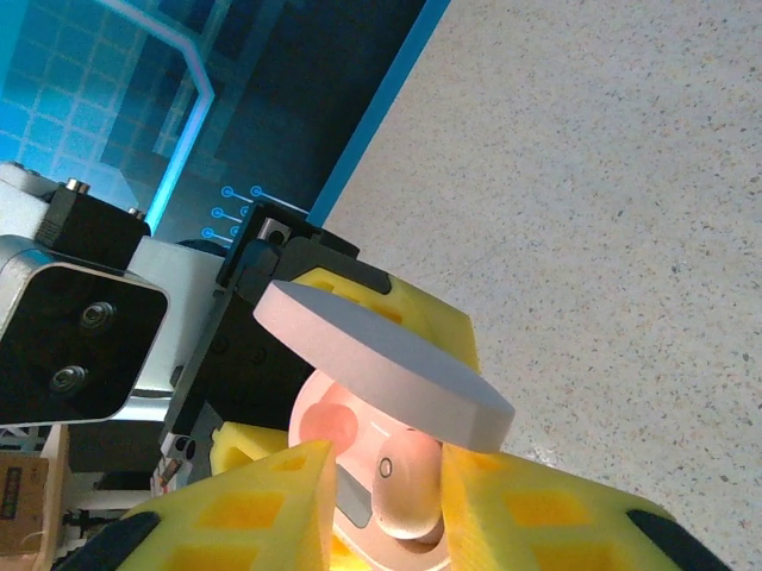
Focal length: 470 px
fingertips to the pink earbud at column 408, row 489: 0.006 m
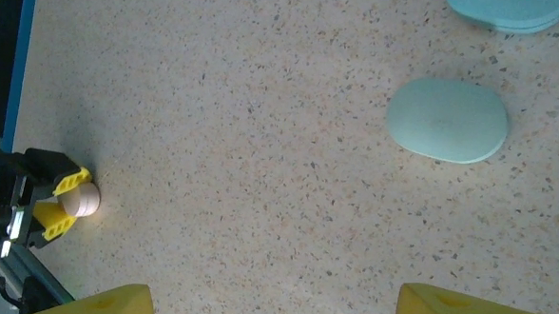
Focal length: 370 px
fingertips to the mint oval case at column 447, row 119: 0.142 m
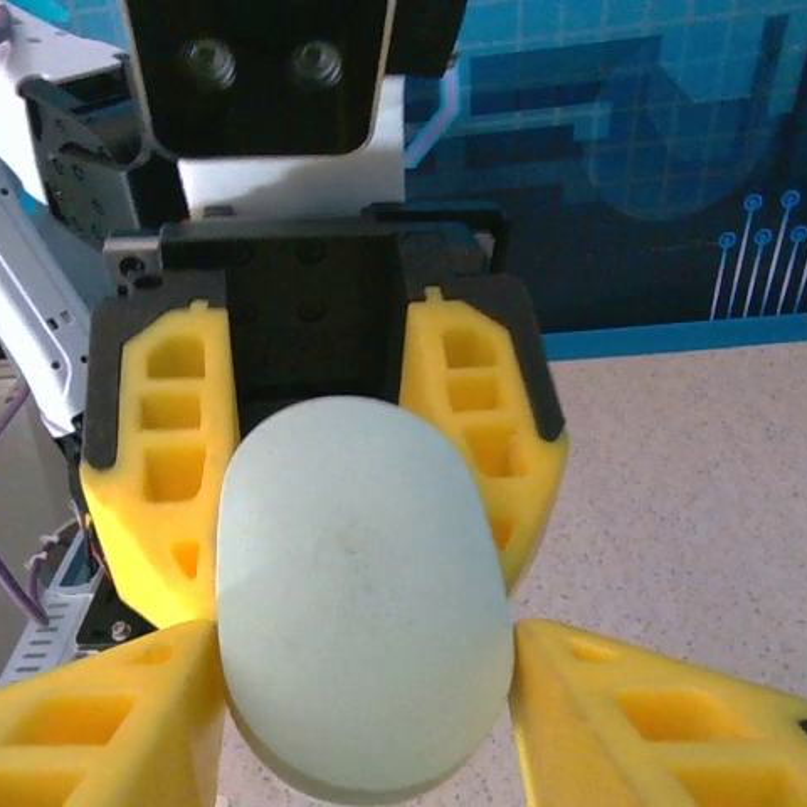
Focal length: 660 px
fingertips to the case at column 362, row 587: 0.014 m
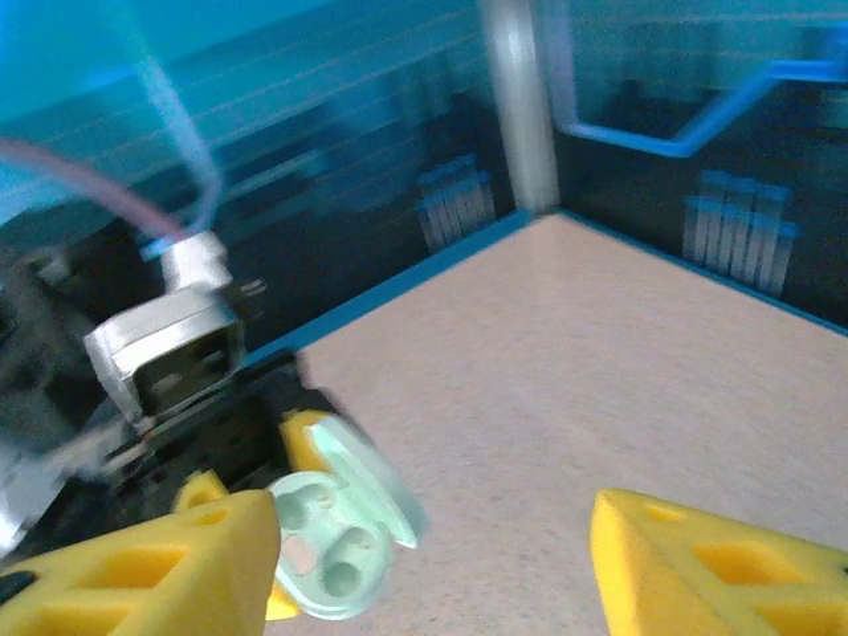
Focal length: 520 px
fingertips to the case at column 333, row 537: 0.118 m
